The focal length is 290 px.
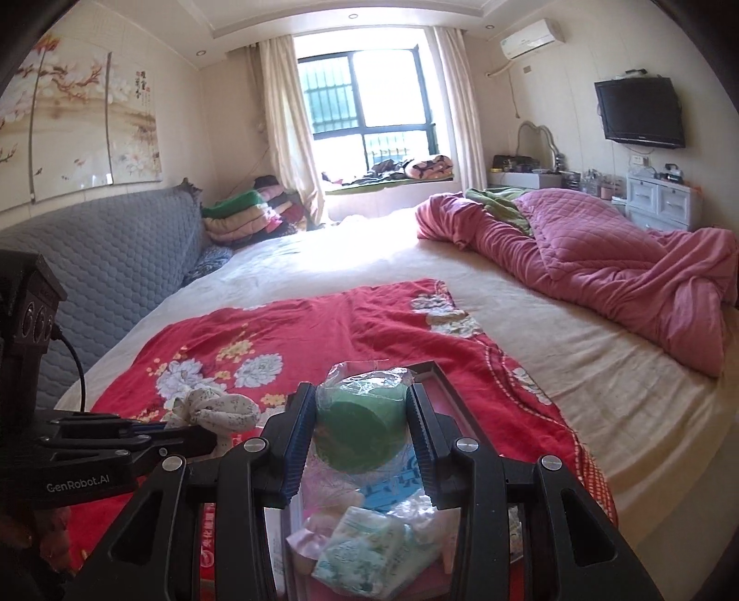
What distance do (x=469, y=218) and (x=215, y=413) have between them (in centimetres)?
98.9

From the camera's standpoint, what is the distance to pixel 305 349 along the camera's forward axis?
563mm

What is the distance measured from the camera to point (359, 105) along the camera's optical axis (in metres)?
2.933

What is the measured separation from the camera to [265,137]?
2.361 m

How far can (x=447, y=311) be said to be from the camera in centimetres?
60.2

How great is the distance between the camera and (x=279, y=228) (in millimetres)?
1957

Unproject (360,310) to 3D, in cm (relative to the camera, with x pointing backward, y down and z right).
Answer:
(-64.9, -1.4, -0.8)

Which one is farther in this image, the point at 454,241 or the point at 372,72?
the point at 372,72

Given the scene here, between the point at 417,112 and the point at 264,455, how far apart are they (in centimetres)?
411.1

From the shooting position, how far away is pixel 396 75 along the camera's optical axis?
275.7 centimetres

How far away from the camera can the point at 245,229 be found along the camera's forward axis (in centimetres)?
182.4

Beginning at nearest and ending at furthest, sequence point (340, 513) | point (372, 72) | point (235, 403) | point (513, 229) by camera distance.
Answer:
point (235, 403) < point (340, 513) < point (513, 229) < point (372, 72)

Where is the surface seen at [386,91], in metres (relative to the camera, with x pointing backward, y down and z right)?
(-2.876, -2.942, 0.297)

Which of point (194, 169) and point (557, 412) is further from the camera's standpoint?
point (194, 169)

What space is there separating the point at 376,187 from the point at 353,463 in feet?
10.035

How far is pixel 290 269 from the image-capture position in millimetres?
1113

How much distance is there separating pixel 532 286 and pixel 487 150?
2.892m
